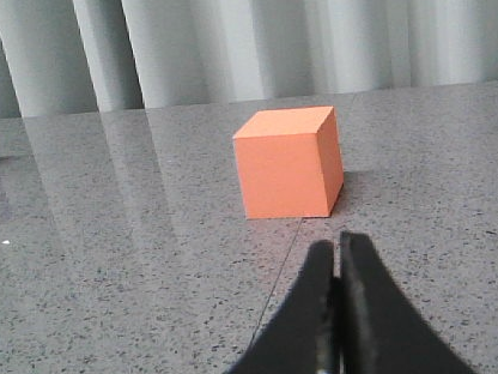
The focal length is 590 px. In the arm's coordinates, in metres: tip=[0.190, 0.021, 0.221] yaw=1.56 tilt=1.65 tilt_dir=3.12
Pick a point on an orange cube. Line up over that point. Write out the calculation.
Orange cube: pixel (287, 146)
Going straight down, the gripper lands: below the picture
Offset right in the picture ≈ -0.041 m
Offset up in the picture ≈ 0.274 m
Picture right, in the arm's axes = (cos(yaw), sin(yaw)) = (cos(1.56), sin(1.56)) = (0.011, 1.000)
Picture up, in the arm's axes = (-sin(yaw), cos(yaw)) = (-1.000, 0.011)
Move = offset right × picture right + offset up × picture up = -0.041 × (0.011, 1.000) + 0.274 × (-1.000, 0.011) = (-0.274, -0.038) m
New position = tip + move = (0.190, 0.021) + (-0.274, -0.038) = (-0.084, -0.017) m
Length of the move = √((-0.274)² + (-0.038)²) = 0.277 m
Already lined up (within 0.02 m)? 0.277 ≥ 0.02, so no
